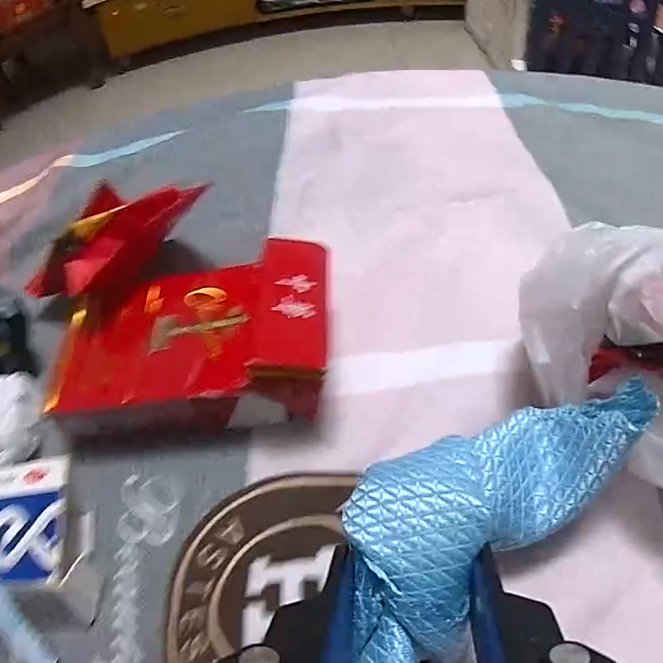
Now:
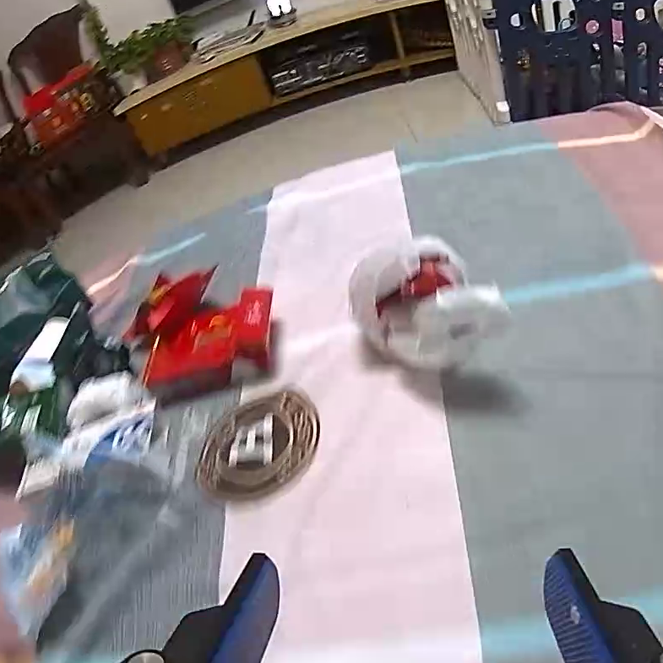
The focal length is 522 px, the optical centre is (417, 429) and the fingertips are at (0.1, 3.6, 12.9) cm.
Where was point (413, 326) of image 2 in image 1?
out of view
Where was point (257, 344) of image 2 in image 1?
[305, 366]
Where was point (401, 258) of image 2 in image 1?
out of view
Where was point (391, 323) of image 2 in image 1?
[613, 396]
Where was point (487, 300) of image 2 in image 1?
out of view
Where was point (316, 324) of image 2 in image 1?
[402, 335]
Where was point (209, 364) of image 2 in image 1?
[193, 391]
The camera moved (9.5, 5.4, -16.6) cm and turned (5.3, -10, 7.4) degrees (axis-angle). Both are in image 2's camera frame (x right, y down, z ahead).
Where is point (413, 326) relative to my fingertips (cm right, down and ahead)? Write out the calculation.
Match in image 1: out of view, so can't triangulate
Depth ≈ 27.8 cm
Right of the camera = (x - centre x) * depth / focal length = (413 - 417) * 27.8 / 522 = -0.2 cm
Down from the camera = (y - centre y) * depth / focal length = (326 - 429) * 27.8 / 522 = -5.5 cm
From the fingertips = (right, down, depth) - fingertips = (-0.2, -5.5, 27.8) - (0.1, 3.6, 12.9) = (-0.3, -9.1, 14.9) cm
Between the fingers? no
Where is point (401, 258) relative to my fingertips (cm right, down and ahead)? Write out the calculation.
Match in image 1: out of view, so can't triangulate
Depth ≈ 28.6 cm
Right of the camera ≈ -0.9 cm
Down from the camera ≈ -9.7 cm
From the fingertips = (right, down, depth) - fingertips = (-0.9, -9.7, 28.6) - (0.1, 3.6, 12.9) = (-1.0, -13.3, 15.7) cm
Between the fingers? no
